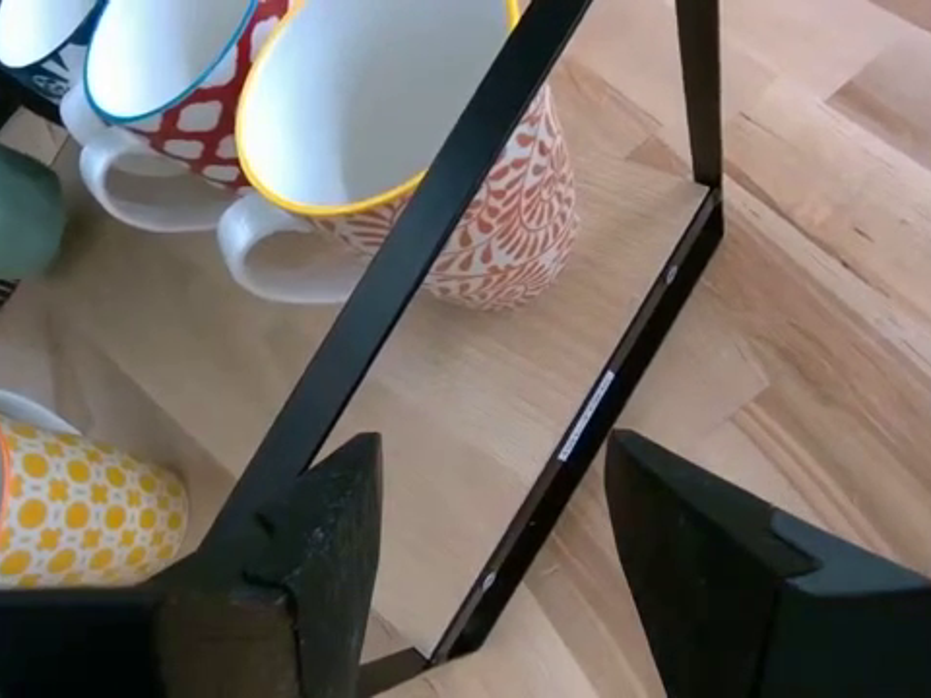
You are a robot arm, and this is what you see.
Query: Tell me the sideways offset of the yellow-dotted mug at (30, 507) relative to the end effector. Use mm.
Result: left 183
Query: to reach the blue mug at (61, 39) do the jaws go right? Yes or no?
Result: No.
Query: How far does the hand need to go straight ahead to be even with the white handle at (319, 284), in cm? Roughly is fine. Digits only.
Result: 11
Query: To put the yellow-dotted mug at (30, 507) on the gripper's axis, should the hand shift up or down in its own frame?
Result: down
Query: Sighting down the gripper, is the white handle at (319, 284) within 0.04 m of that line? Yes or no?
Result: No.
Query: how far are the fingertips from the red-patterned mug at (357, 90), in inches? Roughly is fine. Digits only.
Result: 5
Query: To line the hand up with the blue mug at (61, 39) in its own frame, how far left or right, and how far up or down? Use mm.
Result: left 170; up 86
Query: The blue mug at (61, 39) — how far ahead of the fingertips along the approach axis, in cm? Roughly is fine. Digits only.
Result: 20
